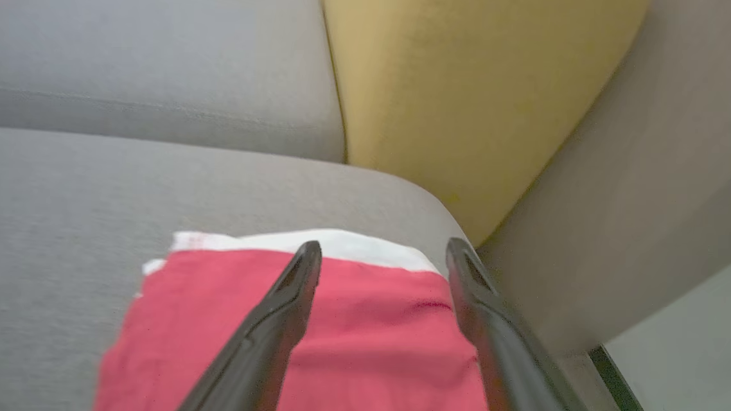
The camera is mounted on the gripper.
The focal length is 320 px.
What's the distance between pixel (530, 342) and the grey wall at (674, 180)? No need to be exact.
Answer: distance from pixel (530, 342) to the grey wall at (674, 180) is roughly 0.43 m
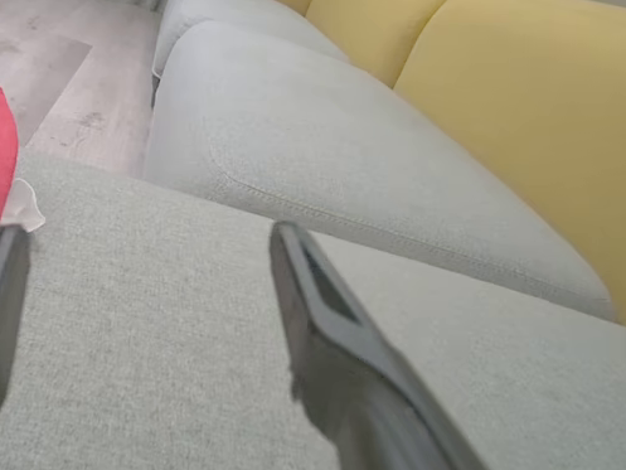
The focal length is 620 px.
What's the distance between pixel (30, 90) and pixel (537, 452)? No need to be exact.
Answer: distance from pixel (30, 90) to pixel (537, 452) is roughly 1.59 m
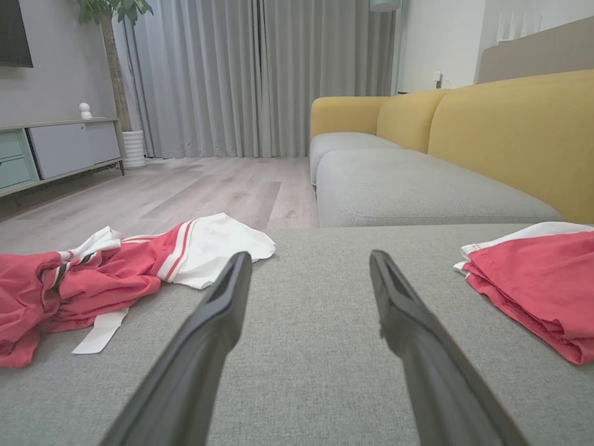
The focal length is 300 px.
What's the distance between the TV cabinet at (5, 161) and pixel (546, 55)? No need to be exact.
Answer: distance from the TV cabinet at (5, 161) to pixel (546, 55) is roughly 2.73 m
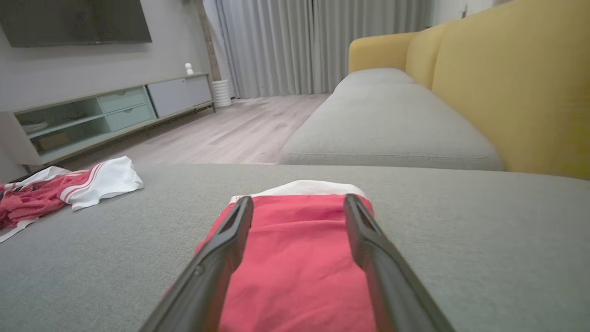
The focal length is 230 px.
What's the distance between pixel (123, 319) and the white waistband at (299, 188)? No need to be exact.
Answer: distance from pixel (123, 319) to the white waistband at (299, 188) is roughly 0.20 m
